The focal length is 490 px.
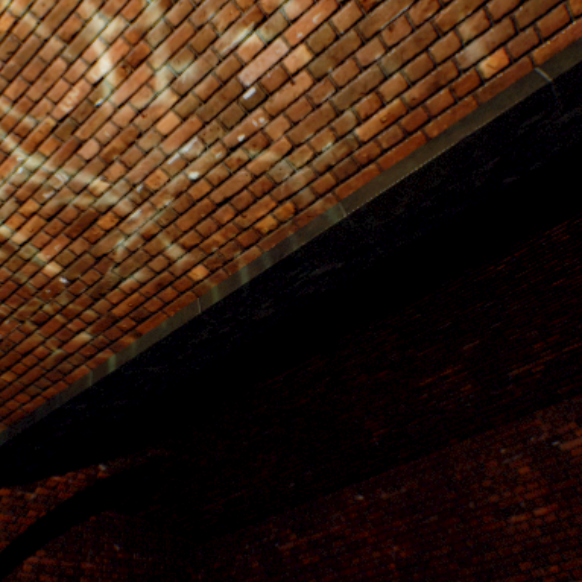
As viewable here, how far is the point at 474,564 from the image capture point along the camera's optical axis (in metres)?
6.33

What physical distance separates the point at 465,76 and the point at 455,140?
34cm

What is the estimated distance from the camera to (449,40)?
2632 millimetres

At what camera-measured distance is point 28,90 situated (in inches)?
97.0

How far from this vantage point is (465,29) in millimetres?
2609

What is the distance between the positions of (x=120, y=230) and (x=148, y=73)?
1067 millimetres

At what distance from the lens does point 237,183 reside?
303 cm

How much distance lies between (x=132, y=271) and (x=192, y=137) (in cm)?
111

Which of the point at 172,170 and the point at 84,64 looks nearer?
the point at 84,64

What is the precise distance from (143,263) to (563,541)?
5650mm

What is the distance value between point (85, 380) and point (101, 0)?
292 cm

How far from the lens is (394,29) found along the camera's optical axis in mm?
2566

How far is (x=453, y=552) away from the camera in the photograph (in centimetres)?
650

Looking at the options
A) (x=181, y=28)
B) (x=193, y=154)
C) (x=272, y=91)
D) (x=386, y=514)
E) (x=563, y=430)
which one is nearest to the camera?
(x=181, y=28)

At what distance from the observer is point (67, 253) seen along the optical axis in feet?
10.6

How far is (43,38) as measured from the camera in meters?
2.30

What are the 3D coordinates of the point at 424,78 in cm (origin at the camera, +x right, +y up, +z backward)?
(71, 118, -274)

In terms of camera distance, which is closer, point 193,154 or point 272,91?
point 272,91

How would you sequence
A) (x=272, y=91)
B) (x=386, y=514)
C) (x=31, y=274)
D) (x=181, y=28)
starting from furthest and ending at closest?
(x=386, y=514)
(x=31, y=274)
(x=272, y=91)
(x=181, y=28)

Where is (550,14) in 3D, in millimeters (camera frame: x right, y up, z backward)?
(1294, 1417, -2611)

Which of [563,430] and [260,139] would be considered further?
[563,430]

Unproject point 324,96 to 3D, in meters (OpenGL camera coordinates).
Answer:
(0.17, 1.11, -2.75)

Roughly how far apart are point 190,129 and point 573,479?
5965mm
